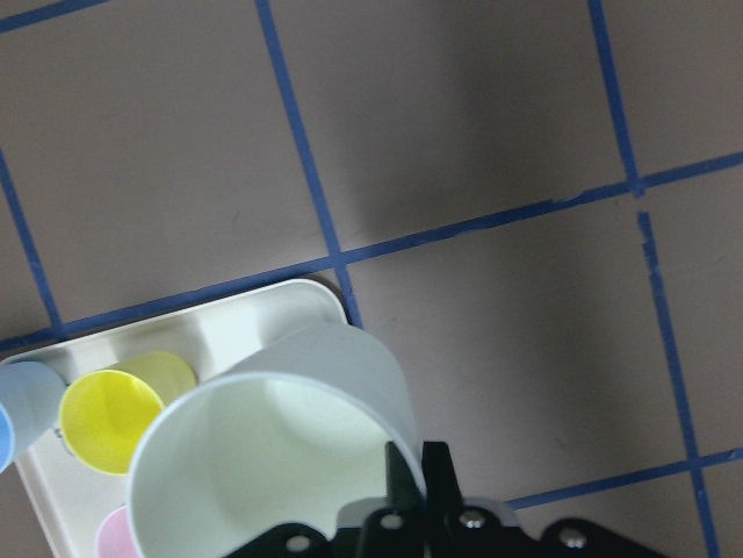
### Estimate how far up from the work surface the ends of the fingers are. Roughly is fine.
11 inches

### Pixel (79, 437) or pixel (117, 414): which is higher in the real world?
Pixel (79, 437)

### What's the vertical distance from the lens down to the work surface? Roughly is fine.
17 inches

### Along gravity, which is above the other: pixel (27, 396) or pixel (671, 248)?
Pixel (27, 396)

